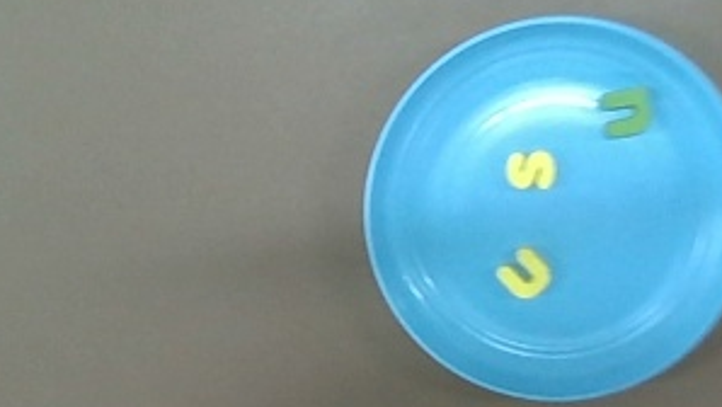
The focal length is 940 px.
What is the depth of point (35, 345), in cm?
54.4
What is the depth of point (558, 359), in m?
0.51
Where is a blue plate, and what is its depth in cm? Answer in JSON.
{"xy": [563, 192], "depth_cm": 49.3}
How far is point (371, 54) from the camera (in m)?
0.49
